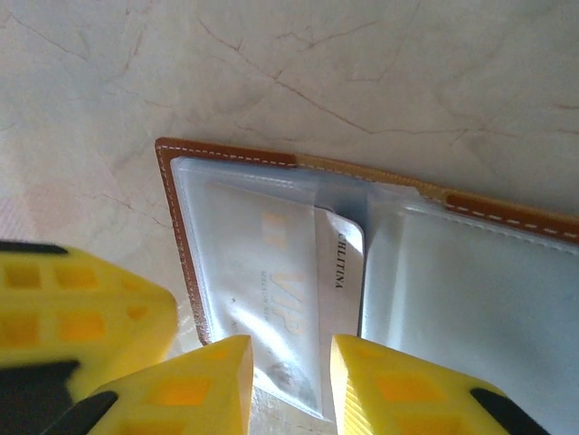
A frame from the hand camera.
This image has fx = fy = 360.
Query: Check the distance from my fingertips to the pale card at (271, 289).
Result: Approximately 2.7 centimetres
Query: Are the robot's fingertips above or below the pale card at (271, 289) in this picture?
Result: Below
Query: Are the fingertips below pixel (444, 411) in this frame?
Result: No
